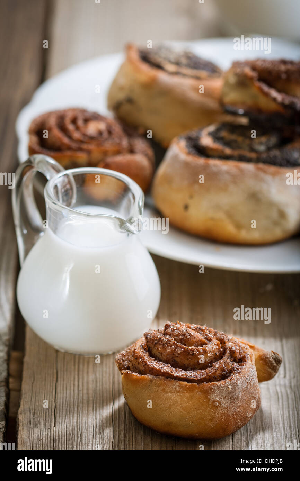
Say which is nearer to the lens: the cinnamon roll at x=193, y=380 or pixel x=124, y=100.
the cinnamon roll at x=193, y=380
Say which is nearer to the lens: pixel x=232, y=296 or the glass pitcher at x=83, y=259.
the glass pitcher at x=83, y=259
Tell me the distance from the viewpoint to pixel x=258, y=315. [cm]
48.3 cm
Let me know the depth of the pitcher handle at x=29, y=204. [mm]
475 mm
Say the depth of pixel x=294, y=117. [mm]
534 mm
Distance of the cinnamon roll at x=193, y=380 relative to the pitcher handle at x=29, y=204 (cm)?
14.9 cm
